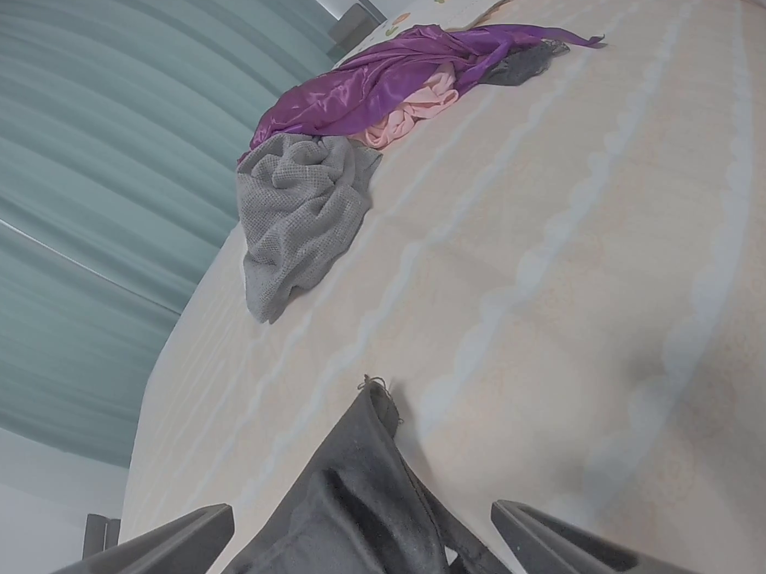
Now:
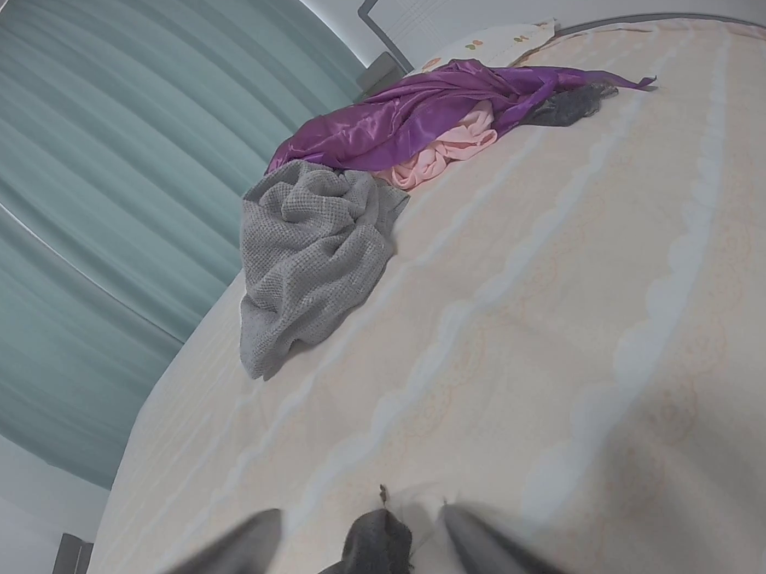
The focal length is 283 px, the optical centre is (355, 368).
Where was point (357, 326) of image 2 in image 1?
[343, 269]
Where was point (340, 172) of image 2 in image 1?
[319, 139]
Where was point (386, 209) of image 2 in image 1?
[361, 168]
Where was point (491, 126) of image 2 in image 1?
[453, 86]
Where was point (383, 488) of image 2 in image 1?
[366, 376]
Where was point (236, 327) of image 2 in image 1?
[238, 283]
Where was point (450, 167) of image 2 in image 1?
[417, 125]
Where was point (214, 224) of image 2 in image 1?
[198, 192]
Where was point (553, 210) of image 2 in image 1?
[491, 164]
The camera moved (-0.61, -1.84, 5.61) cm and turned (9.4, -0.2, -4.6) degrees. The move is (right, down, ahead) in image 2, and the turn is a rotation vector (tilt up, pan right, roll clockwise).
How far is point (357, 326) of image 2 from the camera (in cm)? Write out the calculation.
Same point in image 1: (343, 269)
Lens distortion: small
Without the rotation = (343, 269) rotated by (-9.4, 0.2, 4.6) degrees = (350, 318)
Shift in y = 318 - 326 = -8 px, too small to triangulate
Depth by eye: about 20.3 cm
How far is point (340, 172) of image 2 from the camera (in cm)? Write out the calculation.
Same point in image 1: (319, 139)
Lens distortion: too large to triangulate
Depth by eye: about 26.0 cm
